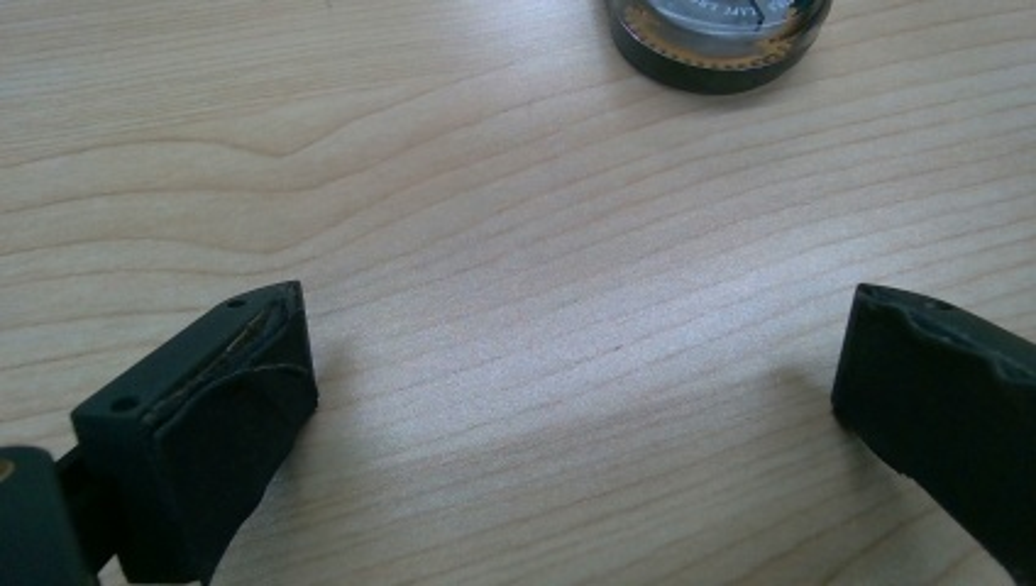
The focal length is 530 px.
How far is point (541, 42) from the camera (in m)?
0.13
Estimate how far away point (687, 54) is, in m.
0.12
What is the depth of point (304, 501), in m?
0.09
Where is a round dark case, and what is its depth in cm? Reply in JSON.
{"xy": [714, 42], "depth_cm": 11.7}
